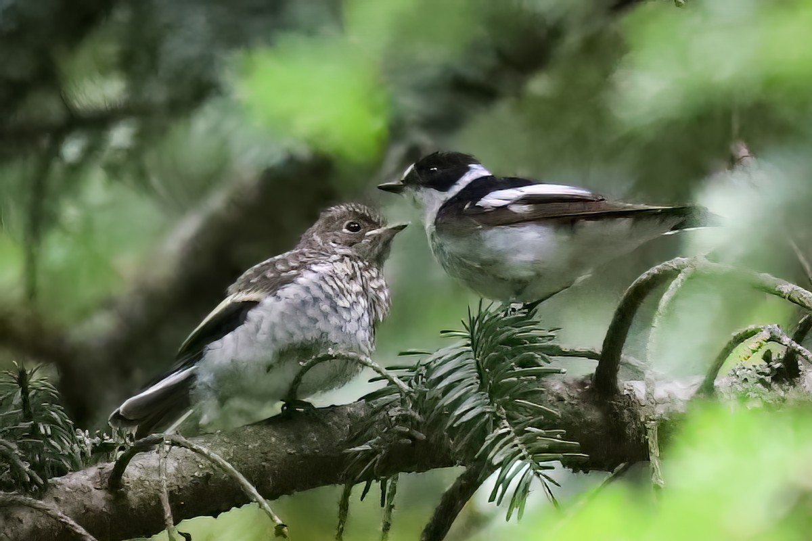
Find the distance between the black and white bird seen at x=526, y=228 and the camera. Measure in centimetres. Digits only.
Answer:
44
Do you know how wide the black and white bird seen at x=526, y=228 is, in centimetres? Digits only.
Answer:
4
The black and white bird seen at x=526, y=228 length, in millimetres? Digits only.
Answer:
123
